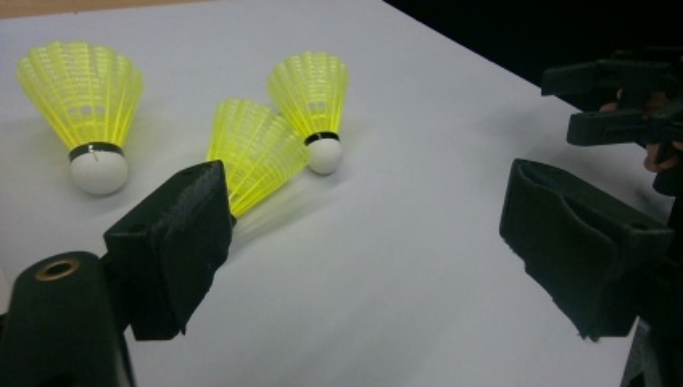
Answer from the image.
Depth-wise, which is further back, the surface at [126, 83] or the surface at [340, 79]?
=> surface at [340, 79]
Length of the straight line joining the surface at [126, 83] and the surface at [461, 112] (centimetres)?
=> 29.8
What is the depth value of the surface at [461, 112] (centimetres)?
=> 36.2
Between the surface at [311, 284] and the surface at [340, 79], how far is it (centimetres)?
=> 15.2
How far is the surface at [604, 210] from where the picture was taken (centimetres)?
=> 7.0
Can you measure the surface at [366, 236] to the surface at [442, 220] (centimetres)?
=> 6.1
